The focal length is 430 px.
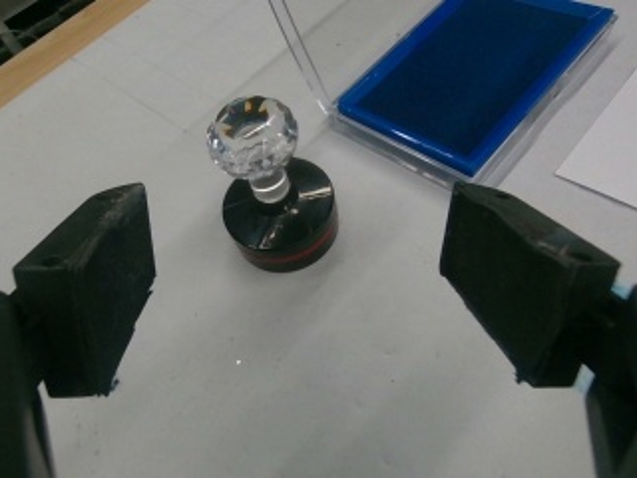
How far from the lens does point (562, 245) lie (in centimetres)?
8.3

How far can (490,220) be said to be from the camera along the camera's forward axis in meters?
0.096

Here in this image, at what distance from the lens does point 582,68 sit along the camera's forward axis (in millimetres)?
243

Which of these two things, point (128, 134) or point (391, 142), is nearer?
point (391, 142)

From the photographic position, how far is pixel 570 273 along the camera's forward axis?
76 millimetres

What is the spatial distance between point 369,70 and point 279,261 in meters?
0.124

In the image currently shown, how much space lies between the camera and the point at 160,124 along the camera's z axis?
271mm

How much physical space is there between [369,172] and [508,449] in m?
0.136

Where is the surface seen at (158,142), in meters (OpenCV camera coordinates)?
(-0.101, -0.061, 0.262)

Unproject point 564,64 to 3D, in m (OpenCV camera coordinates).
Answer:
(0.123, -0.088, 0.229)

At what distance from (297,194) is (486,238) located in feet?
0.358

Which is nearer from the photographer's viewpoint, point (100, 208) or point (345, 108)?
point (100, 208)

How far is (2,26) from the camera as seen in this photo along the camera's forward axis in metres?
1.293

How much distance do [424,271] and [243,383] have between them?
0.092 m

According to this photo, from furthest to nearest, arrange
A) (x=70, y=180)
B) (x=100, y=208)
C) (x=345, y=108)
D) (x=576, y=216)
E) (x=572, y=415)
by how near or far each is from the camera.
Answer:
(x=70, y=180) > (x=345, y=108) > (x=576, y=216) > (x=572, y=415) > (x=100, y=208)

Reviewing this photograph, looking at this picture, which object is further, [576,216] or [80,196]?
[80,196]

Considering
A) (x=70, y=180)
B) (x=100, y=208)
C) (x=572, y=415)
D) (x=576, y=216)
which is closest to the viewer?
(x=100, y=208)

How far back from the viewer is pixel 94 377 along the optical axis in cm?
7.4

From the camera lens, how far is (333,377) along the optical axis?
0.176 metres

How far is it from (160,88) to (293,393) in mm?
226

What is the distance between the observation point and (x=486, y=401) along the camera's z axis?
6.57 inches

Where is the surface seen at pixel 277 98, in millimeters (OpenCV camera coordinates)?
(-26, -88, 268)

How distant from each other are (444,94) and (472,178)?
0.180 feet
